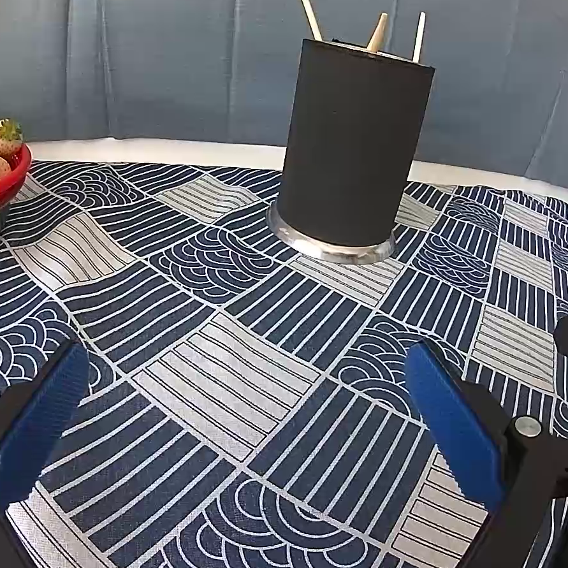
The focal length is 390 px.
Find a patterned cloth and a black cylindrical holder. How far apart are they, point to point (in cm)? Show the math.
Patterned cloth: pixel (247, 477), depth ≈ 14.8 cm
Black cylindrical holder: pixel (361, 106), depth ≈ 24.9 cm
Difference in the image plane ≈ 20.8 cm
Depth difference = 24.9 - 14.8 = 10.1 cm
Distance = √(difference in the image plane² + depth difference²) = √(20.8² + 10.1²) = 23.1 cm
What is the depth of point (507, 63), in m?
0.46
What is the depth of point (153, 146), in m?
0.47
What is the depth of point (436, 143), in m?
0.52
